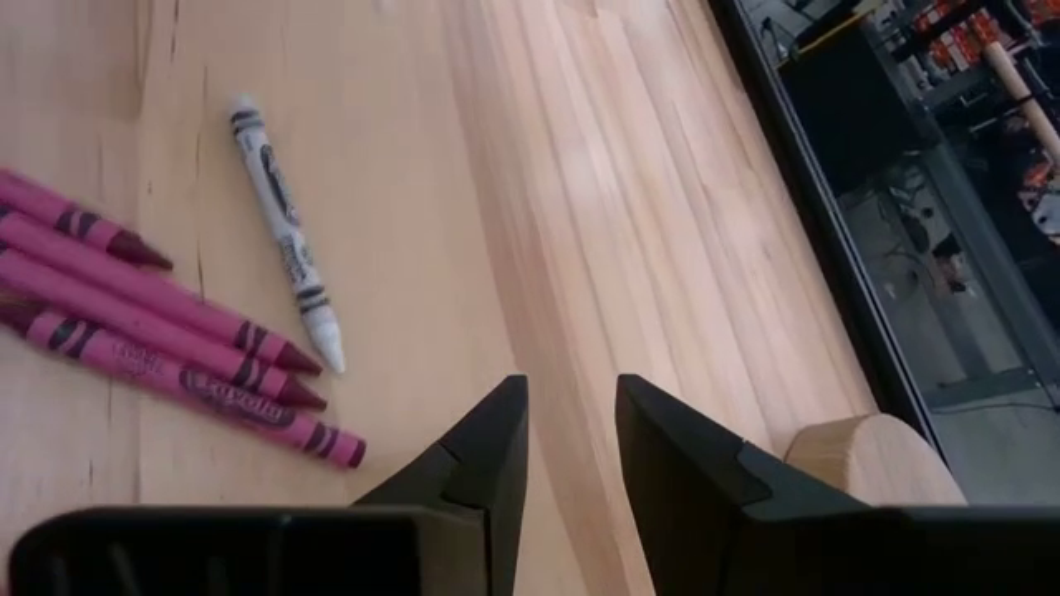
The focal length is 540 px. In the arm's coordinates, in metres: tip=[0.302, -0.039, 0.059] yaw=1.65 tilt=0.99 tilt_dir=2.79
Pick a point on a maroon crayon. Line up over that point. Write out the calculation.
Maroon crayon: pixel (27, 197)
Spot straight below the gripper: (430, 457)
Gap right in the image ≈ -0.111 m
Gap up in the image ≈ 0.044 m
Image right, in the arm's axes = (cos(yaw), sin(yaw)) = (cos(1.65), sin(1.65)) = (-0.079, 0.997)
Image up, in the arm's axes = (-sin(yaw), cos(yaw)) = (-0.997, -0.079)
Move = gap right × image right + gap up × image up = -0.111 × (-0.079, 0.997) + 0.044 × (-0.997, -0.079) = (-0.035, -0.114) m
Goal = tip + move = (0.302, -0.039) + (-0.035, -0.114) = (0.267, -0.153) m
Length of the move = √((-0.035)² + (-0.114)²) = 0.119 m
Lined up already (within 0.02 m)? 0.119 ≥ 0.02, so no
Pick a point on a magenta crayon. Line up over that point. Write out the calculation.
Magenta crayon: pixel (27, 237)
Spot straight below the gripper: (430, 457)
Gap right in the image ≈ -0.108 m
Gap up in the image ≈ 0.034 m
Image right, in the arm's axes = (cos(yaw), sin(yaw)) = (cos(1.65), sin(1.65)) = (-0.079, 0.997)
Image up, in the arm's axes = (-sin(yaw), cos(yaw)) = (-0.997, -0.079)
Move = gap right × image right + gap up × image up = -0.108 × (-0.079, 0.997) + 0.034 × (-0.997, -0.079) = (-0.025, -0.110) m
Goal = tip + move = (0.302, -0.039) + (-0.025, -0.110) = (0.277, -0.149) m
Length of the move = √((-0.025)² + (-0.110)²) = 0.113 m
Lined up already (within 0.02 m)? 0.113 ≥ 0.02, so no
